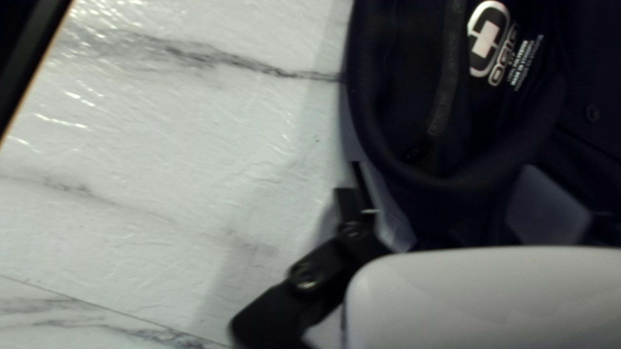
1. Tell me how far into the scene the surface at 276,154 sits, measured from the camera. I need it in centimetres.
Approximately 16.6 cm.
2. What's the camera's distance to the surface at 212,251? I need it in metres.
Roughly 0.165 m from the viewpoint.
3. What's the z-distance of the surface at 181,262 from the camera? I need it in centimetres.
Somewhere near 16.2 cm.
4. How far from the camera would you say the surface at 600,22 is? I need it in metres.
Roughly 0.199 m from the viewpoint.
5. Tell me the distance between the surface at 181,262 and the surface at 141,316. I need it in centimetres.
It comes to 3.2 cm.
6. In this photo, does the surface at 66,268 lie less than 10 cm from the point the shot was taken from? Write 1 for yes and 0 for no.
0
